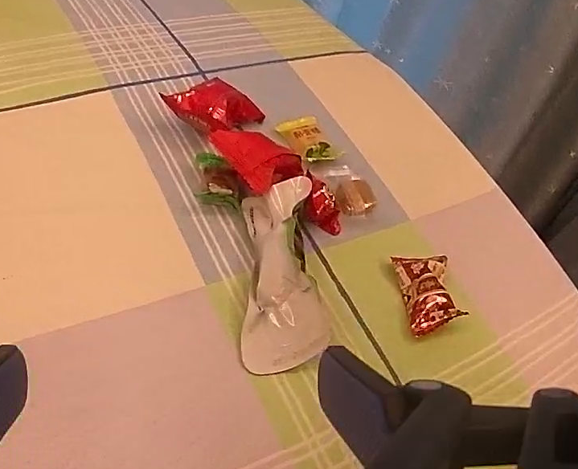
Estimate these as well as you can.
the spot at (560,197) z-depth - 137.1 cm
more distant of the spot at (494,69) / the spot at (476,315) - The spot at (494,69)
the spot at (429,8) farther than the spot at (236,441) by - 76.9 cm
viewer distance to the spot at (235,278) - 32.3 cm
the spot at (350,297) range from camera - 33.4 cm
